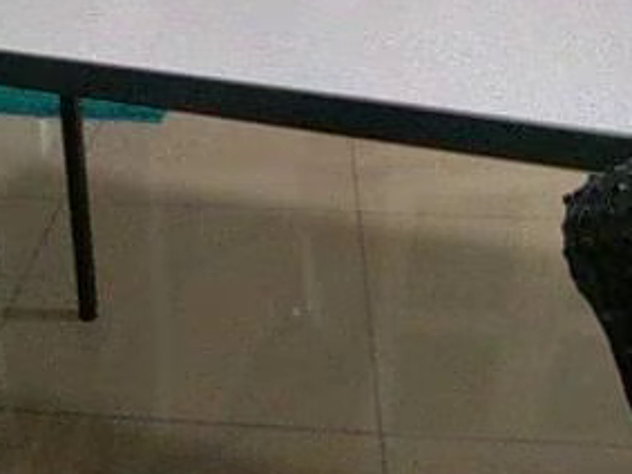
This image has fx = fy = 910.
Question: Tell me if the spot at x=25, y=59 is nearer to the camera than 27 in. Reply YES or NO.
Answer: YES

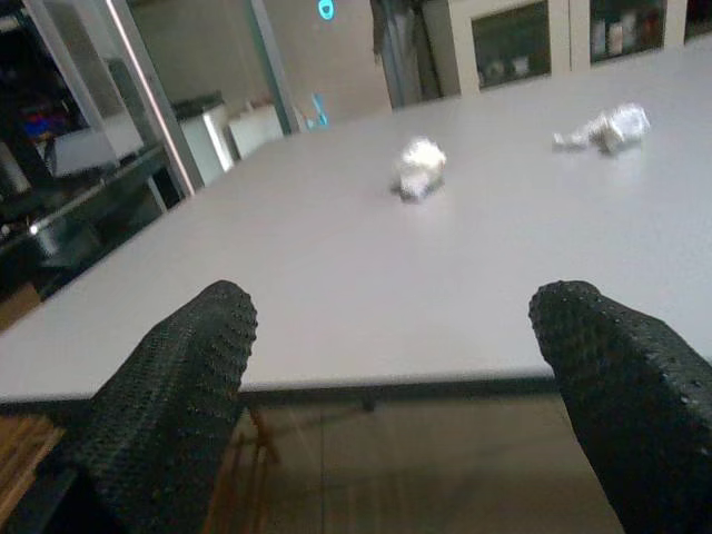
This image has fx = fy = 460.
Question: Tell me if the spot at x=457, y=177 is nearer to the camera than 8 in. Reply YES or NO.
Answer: NO

